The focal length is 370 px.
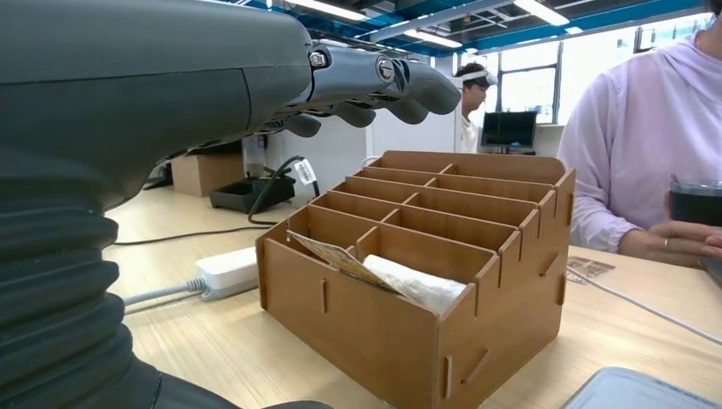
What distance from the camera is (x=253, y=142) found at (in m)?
0.995

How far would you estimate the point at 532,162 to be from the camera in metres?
0.265
